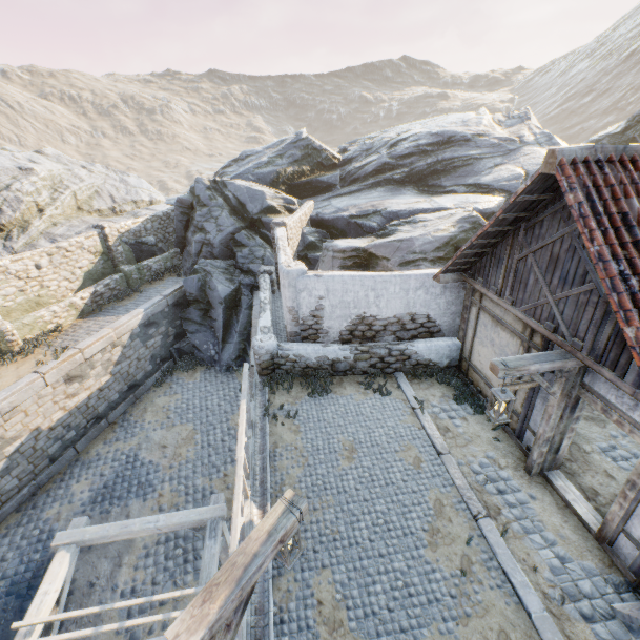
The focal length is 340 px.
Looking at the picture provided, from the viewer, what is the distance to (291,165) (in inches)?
864

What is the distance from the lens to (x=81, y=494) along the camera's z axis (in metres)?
10.8

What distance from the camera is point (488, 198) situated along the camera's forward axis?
16110 millimetres

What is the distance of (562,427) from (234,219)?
15990 millimetres

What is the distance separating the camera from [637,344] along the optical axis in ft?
12.8

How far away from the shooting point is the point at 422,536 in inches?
239

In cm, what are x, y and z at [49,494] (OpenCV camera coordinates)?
(-866, 558, 1083)

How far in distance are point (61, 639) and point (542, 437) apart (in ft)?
28.6

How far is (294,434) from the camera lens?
8.25 m

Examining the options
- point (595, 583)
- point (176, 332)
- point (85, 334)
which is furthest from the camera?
point (176, 332)

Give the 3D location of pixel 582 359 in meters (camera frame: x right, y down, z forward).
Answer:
(4.16, 0.62, 5.36)

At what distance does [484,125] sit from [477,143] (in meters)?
2.28

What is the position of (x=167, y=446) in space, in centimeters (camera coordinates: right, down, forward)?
(-555, 458, 1231)

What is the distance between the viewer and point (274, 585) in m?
5.53

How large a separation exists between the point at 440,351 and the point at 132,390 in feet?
41.6

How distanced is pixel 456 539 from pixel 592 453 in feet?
12.8

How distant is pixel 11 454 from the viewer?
1022 cm

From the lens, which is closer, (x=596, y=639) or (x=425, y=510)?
(x=596, y=639)

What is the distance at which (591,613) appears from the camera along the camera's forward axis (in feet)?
16.6

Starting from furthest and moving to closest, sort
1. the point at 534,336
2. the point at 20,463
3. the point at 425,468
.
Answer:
the point at 20,463 → the point at 425,468 → the point at 534,336

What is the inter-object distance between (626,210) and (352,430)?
21.3ft

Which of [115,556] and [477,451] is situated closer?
[477,451]

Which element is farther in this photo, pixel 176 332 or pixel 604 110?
pixel 604 110
